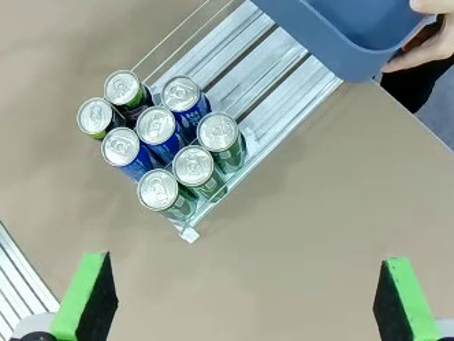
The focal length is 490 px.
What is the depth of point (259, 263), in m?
0.697
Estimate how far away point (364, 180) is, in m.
0.714
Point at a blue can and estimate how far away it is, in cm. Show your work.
Position in the image: (123, 151)
Endpoints: (113, 165), (141, 142)
Size in the image = √((141 - 113)² + (165 - 142)²) = 36 px
Actual size ≈ 4.6 cm
Depth = focal length × actual size / size in the image = 490 × 4.6 / 36 = 62.6 cm
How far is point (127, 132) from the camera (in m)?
0.623
